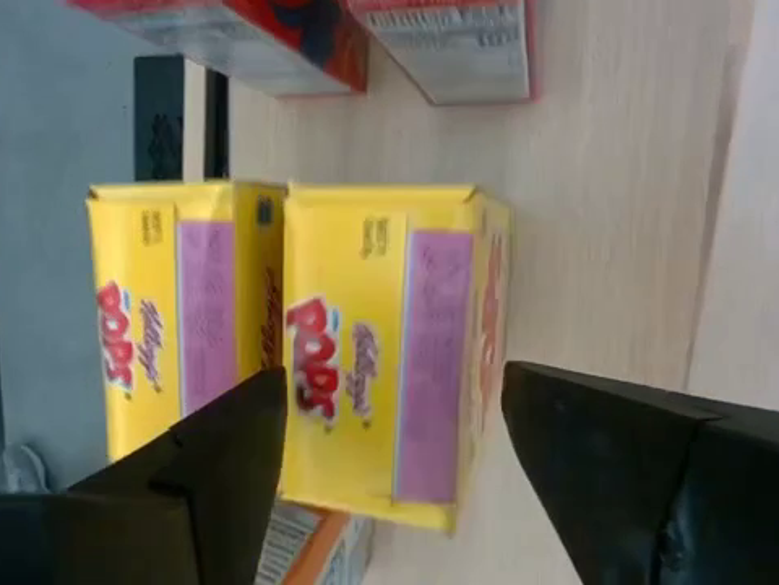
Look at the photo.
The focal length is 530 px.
**Question:** which direction should the robot hand go, and how much, to face the yellow cereal box near x=387, y=351 straight on
I need it in centimeters.
**Answer:** 0.2 cm left, 1.1 cm up

**Question:** Exercise: find the lateral displacement from the fingertips to the shelf board near x=599, y=194. I need it in centimeters.
**Answer:** 8.7 cm right

**Question:** Tell me the distance between the camera and the yellow cereal box near x=387, y=351. I need it in centimeters.
**Answer:** 10.1 cm

**Question:** what's the forward distance to the shelf board near x=599, y=194 from the fingertips along the gripper's pointing direction
I need it in centimeters.
**Answer:** 10.4 cm

